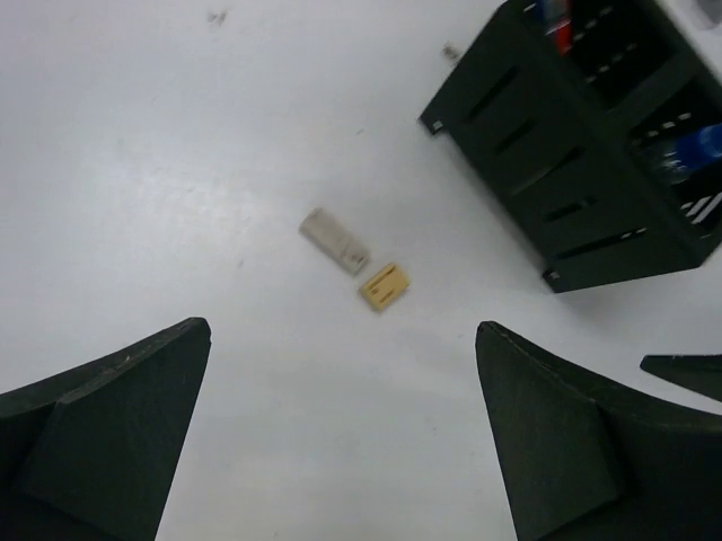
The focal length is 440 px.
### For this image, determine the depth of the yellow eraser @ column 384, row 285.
The yellow eraser @ column 384, row 285 sits about 33.2 centimeters away.

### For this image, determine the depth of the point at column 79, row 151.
The point at column 79, row 151 sits about 31.0 centimeters away.

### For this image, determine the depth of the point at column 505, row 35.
The point at column 505, row 35 sits about 24.9 centimeters away.

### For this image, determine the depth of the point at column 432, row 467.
The point at column 432, row 467 sits about 32.7 centimeters away.

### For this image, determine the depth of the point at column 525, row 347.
The point at column 525, row 347 sits about 11.3 centimeters away.

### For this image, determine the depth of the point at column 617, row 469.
The point at column 617, row 469 sits about 6.8 centimeters away.

